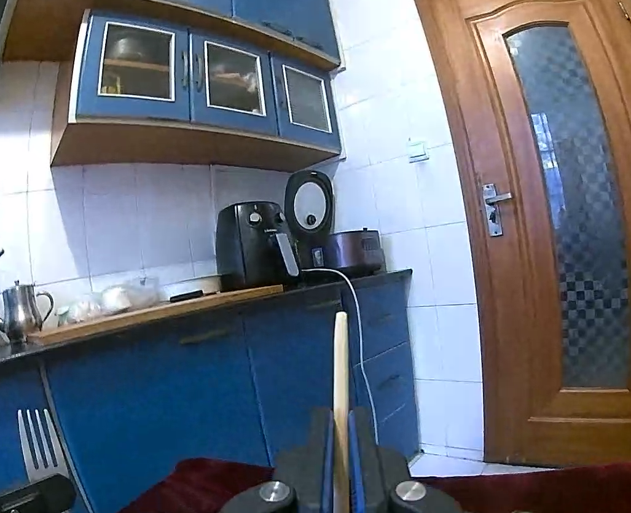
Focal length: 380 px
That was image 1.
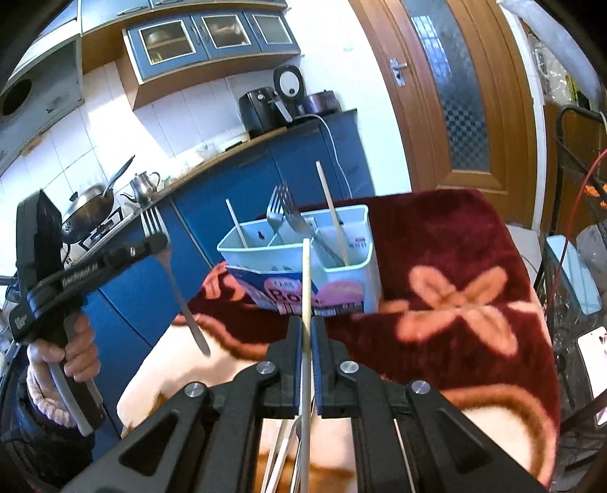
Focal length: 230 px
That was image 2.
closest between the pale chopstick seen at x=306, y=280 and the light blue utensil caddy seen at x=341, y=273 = the pale chopstick
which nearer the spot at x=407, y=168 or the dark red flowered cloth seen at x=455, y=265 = the dark red flowered cloth seen at x=455, y=265
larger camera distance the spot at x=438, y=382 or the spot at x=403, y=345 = the spot at x=403, y=345
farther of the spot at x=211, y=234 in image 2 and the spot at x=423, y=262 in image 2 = the spot at x=211, y=234 in image 2
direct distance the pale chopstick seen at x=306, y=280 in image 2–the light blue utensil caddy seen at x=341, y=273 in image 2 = 3.9 inches
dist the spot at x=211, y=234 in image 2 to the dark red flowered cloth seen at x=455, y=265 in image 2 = 30.4 inches
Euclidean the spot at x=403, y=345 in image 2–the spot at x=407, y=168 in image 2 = 55.2 inches
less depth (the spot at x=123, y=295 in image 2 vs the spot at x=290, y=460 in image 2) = the spot at x=290, y=460 in image 2
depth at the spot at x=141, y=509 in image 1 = 12.7 inches
